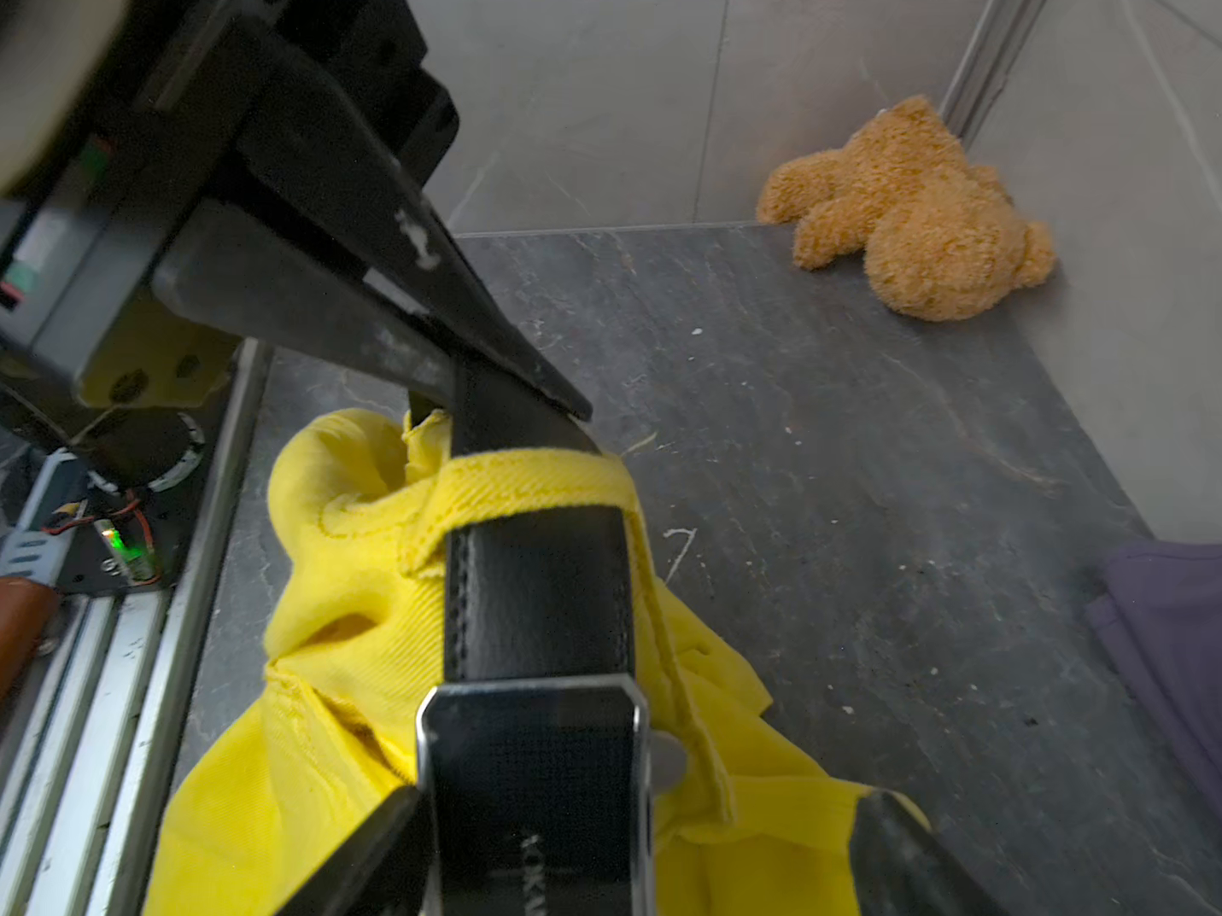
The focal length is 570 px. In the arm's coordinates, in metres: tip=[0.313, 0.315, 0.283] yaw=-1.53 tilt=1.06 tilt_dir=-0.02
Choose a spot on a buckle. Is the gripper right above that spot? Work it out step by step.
Buckle: pixel (536, 787)
Where the gripper would land: (652, 818)
Offset right in the picture ≈ -0.020 m
Offset up in the picture ≈ 0.004 m
Picture right, in the arm's axes = (cos(yaw), sin(yaw)) = (cos(-1.53), sin(-1.53)) = (0.041, -0.999)
Picture up, in the arm's axes = (-sin(yaw), cos(yaw)) = (0.999, 0.041)
Move = offset right × picture right + offset up × picture up = -0.020 × (0.041, -0.999) + 0.004 × (0.999, 0.041) = (0.003, 0.020) m
Target = tip + move = (0.313, 0.315) + (0.003, 0.020) = (0.316, 0.335) m
Length of the move = √(0.003² + 0.020²) = 0.02022 m
Lined up (within 0.02 m)? 0.02022 ≥ 0.02, so no
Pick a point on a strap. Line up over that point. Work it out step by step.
Strap: pixel (536, 616)
Where the gripper would land: (652, 818)
Offset right in the picture ≈ -0.023 m
Offset up in the picture ≈ 0.029 m
Picture right, in the arm's axes = (cos(yaw), sin(yaw)) = (cos(-1.53), sin(-1.53)) = (0.041, -0.999)
Picture up, in the arm's axes = (-sin(yaw), cos(yaw)) = (0.999, 0.041)
Move = offset right × picture right + offset up × picture up = -0.023 × (0.041, -0.999) + 0.029 × (0.999, 0.041) = (0.028, 0.024) m
Target = tip + move = (0.313, 0.315) + (0.028, 0.024) = (0.341, 0.339) m
Length of the move = √(0.028² + 0.024²) = 0.037 m
Already lined up (within 0.02 m)? 0.037 ≥ 0.02, so no
